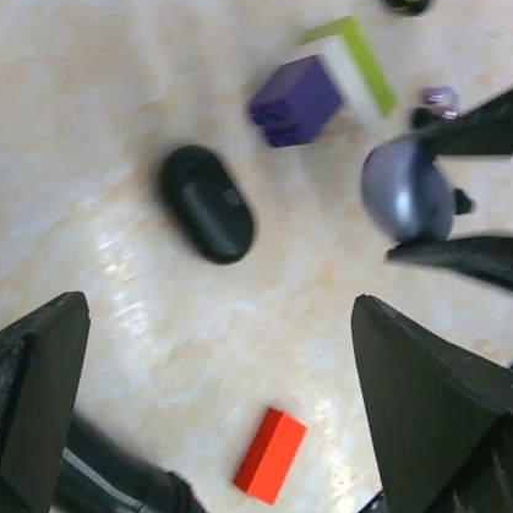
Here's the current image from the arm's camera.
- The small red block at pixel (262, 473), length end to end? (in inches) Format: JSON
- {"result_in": 1.9}
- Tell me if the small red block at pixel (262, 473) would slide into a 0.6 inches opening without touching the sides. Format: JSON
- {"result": false}
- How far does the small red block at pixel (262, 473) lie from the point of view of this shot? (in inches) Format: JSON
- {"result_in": 12.0}
